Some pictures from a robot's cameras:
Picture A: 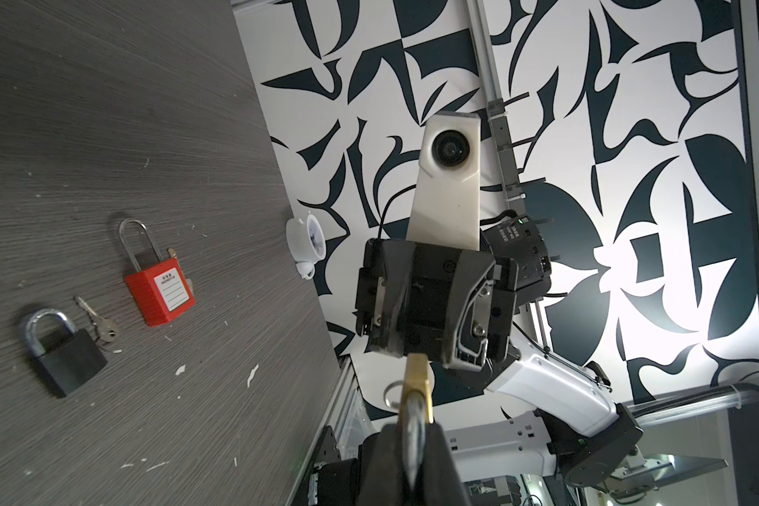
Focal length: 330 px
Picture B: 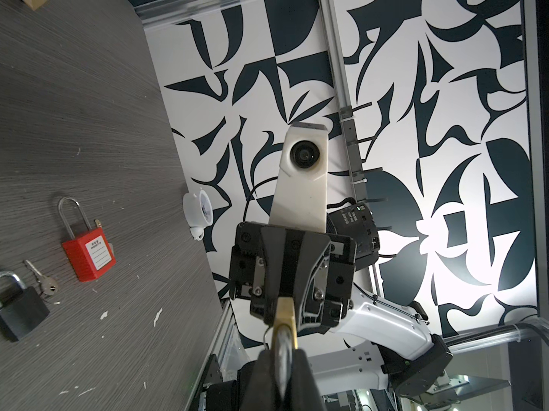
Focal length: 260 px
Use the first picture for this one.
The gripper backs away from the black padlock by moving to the right.
